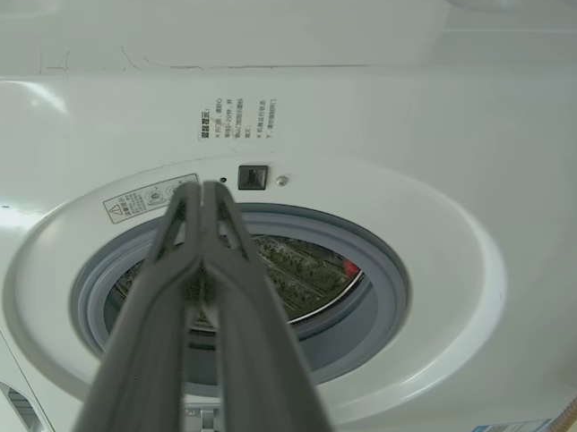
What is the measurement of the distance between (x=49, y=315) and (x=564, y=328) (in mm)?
528

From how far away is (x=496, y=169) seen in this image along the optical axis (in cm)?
34.2

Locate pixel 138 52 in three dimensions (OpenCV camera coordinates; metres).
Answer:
(-0.092, -0.102, 0.255)

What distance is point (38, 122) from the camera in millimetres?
250

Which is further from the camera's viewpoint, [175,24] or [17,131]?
[175,24]

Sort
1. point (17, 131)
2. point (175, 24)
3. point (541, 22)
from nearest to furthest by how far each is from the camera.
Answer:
point (17, 131) < point (175, 24) < point (541, 22)

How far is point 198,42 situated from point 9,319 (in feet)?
1.080

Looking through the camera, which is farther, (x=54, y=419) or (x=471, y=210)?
(x=54, y=419)

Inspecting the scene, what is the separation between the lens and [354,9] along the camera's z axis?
0.343 meters

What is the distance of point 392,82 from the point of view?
276 millimetres

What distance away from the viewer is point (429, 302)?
0.492 metres

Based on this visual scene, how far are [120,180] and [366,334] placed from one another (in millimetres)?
341

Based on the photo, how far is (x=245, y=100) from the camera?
26.5 cm

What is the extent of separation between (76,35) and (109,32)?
2.3 centimetres

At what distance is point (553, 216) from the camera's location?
0.389 metres

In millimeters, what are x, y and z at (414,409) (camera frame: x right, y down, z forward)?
(153, 241, 623)

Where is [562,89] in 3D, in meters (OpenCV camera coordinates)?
(0.167, -0.080, 0.302)

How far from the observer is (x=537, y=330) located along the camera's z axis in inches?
20.29

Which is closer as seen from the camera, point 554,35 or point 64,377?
point 554,35

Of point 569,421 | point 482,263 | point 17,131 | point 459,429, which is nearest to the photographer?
point 17,131

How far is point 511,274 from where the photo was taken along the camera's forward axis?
434 mm

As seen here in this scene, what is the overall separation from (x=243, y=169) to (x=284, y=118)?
63 millimetres

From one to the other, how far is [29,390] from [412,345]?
1.482 ft
